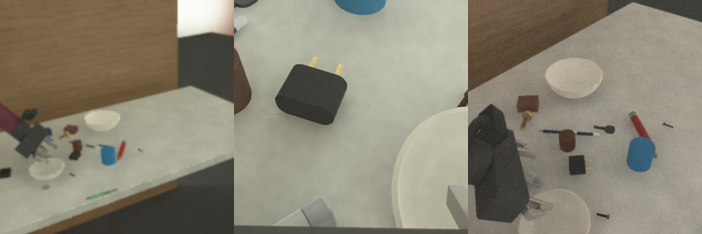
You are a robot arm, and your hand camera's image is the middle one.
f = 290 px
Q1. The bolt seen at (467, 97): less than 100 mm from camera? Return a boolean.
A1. False

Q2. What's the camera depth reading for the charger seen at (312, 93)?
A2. Around 179 mm

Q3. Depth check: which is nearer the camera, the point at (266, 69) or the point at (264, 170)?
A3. The point at (264, 170)

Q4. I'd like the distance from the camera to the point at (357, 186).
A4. Around 170 mm

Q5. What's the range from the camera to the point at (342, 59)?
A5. Around 221 mm

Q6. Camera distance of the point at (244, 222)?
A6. Around 155 mm

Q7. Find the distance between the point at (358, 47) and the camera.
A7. Around 229 mm

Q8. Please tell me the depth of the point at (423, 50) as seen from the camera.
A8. Around 233 mm

